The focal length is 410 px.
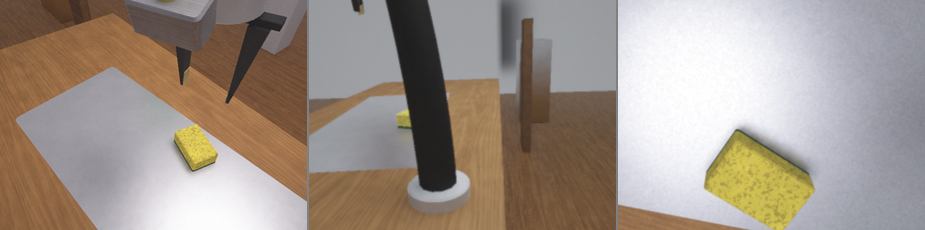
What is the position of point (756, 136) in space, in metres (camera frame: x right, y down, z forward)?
(-0.016, 0.022, 0.418)

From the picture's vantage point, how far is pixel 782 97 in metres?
0.408

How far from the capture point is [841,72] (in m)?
0.406

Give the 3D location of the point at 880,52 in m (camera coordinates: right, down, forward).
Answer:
(0.104, -0.060, 0.403)

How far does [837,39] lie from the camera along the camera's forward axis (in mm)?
396

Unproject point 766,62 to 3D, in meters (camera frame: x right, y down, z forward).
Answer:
(-0.005, -0.051, 0.396)

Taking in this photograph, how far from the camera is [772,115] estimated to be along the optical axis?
0.413m

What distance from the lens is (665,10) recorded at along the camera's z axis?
1.226ft

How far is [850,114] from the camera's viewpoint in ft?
1.376

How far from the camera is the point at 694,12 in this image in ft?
1.236

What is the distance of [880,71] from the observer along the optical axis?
1.342ft

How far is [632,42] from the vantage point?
0.379m
